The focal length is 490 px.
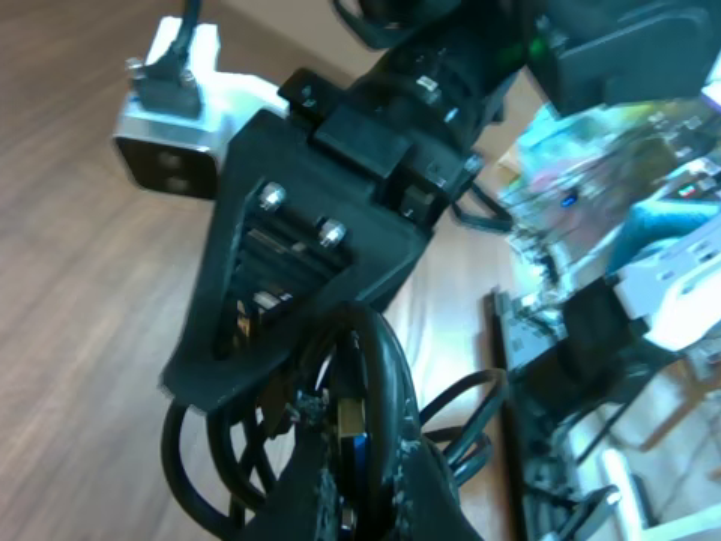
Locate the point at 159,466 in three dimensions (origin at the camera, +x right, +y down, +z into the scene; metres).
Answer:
(-0.125, 0.122, 0.303)

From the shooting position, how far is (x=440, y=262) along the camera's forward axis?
0.594 metres

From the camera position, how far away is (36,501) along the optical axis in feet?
0.861

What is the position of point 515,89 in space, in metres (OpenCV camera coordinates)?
(0.255, -0.297, 0.794)

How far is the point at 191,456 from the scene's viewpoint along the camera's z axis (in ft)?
1.035

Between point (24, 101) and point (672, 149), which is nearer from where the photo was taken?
point (24, 101)

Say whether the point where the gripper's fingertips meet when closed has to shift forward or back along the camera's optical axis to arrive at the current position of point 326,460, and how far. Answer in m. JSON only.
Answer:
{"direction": "back", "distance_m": 0.019}

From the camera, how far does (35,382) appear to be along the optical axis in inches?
11.73

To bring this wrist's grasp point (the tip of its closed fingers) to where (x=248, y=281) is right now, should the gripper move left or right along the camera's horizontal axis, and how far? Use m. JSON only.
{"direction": "left", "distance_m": 0.033}

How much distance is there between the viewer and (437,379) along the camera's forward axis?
468 mm

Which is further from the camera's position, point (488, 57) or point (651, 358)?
point (651, 358)

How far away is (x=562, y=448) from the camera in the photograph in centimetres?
44.1

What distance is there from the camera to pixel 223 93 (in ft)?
0.583

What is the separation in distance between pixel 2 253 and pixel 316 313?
1.026 feet

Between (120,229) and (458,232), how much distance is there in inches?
16.58

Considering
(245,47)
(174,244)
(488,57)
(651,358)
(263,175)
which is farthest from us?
(245,47)

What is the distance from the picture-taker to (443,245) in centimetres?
62.2

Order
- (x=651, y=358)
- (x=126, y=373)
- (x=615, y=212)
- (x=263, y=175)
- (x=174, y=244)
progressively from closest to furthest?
(x=263, y=175), (x=126, y=373), (x=651, y=358), (x=174, y=244), (x=615, y=212)

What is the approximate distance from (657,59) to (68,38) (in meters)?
0.566

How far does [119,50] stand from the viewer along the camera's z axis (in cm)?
54.7

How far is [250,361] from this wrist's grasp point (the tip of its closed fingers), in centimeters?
4.9

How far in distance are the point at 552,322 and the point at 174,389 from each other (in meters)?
0.524

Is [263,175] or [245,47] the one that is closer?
[263,175]

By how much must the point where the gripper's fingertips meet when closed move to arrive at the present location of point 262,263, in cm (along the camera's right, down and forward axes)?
(-2.9, -3.6, 5.0)

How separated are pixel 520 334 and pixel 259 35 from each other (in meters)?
0.577

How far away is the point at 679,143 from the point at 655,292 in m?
2.080

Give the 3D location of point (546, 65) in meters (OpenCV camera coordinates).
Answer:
(0.072, -0.079, 0.187)
